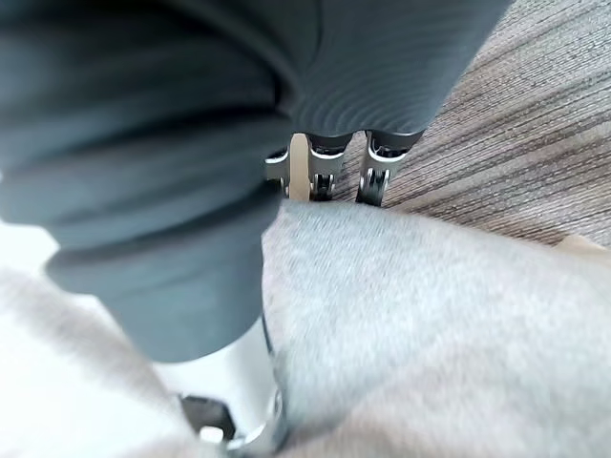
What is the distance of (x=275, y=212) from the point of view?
7.2 centimetres

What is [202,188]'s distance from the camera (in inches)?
2.22

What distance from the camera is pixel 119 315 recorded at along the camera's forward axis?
66mm

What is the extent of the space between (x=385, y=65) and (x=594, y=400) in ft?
0.40

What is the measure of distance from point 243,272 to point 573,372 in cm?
11.8

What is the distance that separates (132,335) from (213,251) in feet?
0.11

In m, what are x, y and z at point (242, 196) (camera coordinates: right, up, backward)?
(-0.012, 0.010, -0.064)

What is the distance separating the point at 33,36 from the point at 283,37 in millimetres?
38

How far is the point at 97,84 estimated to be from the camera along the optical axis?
4.2cm

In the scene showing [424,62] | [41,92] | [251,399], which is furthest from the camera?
[251,399]

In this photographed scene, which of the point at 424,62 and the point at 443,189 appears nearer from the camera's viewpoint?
the point at 424,62

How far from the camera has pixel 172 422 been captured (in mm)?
104

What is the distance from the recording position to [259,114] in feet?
0.19

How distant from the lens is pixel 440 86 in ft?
0.25

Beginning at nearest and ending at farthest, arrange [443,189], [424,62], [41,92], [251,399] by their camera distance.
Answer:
[41,92], [424,62], [251,399], [443,189]

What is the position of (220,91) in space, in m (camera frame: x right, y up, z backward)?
(-0.014, 0.027, -0.052)

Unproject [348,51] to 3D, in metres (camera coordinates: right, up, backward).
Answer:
(0.011, 0.041, -0.061)

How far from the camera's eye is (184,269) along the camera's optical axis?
0.200 ft

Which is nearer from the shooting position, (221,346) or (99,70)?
(99,70)

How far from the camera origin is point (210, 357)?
76 millimetres

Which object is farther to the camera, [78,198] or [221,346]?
[221,346]

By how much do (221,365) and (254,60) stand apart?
74 mm
